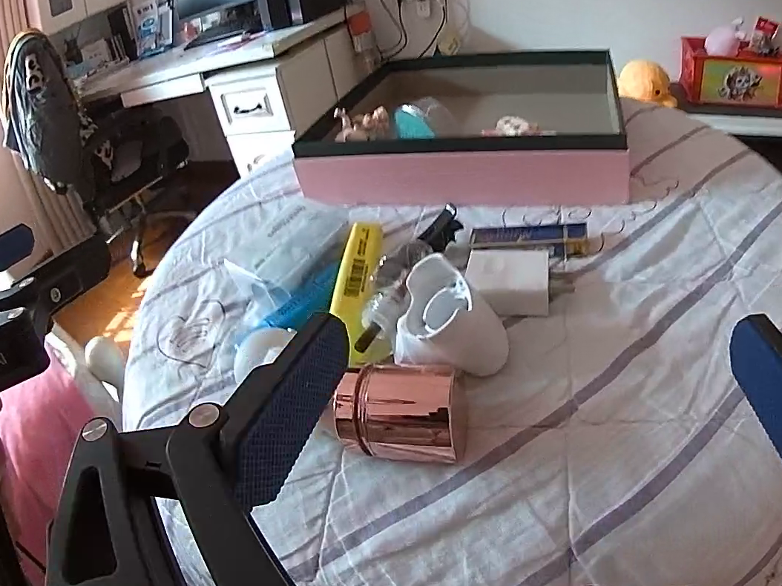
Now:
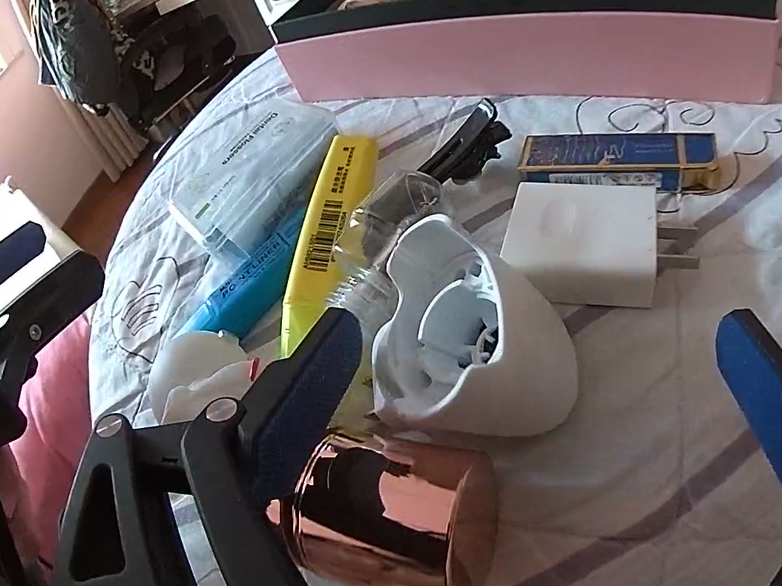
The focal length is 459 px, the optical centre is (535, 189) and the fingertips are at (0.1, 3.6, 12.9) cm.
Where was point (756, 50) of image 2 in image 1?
[617, 172]
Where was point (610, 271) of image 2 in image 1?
[523, 290]
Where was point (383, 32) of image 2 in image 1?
[371, 159]
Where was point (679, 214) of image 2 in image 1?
[565, 267]
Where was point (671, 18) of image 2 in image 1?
[562, 154]
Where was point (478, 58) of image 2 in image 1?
[436, 180]
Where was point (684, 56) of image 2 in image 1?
[570, 178]
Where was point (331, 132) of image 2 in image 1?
[346, 222]
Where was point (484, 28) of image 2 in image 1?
[441, 161]
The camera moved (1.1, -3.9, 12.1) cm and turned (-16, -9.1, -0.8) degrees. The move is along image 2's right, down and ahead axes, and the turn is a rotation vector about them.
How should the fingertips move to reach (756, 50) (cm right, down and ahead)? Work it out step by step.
Same point in image 1: (617, 172)
Lens distortion: too large to triangulate
Estimated depth ≈ 18.4 cm
Right of the camera ≈ 10.0 cm
Down from the camera ≈ -6.3 cm
Offset = (right, down, depth) − fingertips = (10.0, -6.3, 18.4) − (0.1, 3.6, 12.9) = (9.9, -9.9, 5.5) cm
Between the fingers? no
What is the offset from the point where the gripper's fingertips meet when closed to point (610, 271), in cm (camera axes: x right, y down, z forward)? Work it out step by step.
Same point in image 1: (523, 290)
Lens distortion: small
With the camera's turn undone = (523, 290) rotated by (16, 9.1, 0.8) degrees = (596, 161)
Shift in y = 161 − 271 = -110 px
Pixels from centre = 161 − 189 = -28 px
Depth = (focal length × move down − pixels from centre × move ahead) / shift = (459 × (-3.9) − (-28) × 12.1) / (-110) = (-1790.1 − (-338.8)) / (-110) = -1451.3 / (-110) = 13.2 cm
Right of the camera = (x − centre x) × depth / focal length = (610 − 535) × 13.2 / 459 = 2.2 cm
Down from the camera = (y − centre y) × depth / focal length = (271 − 189) × 13.2 / 459 = 2.4 cm
Offset = (right, down, depth) − fingertips = (2.2, 2.4, 13.2) − (0.1, 3.6, 12.9) = (2.1, -1.2, 0.3) cm
Between the fingers? maybe
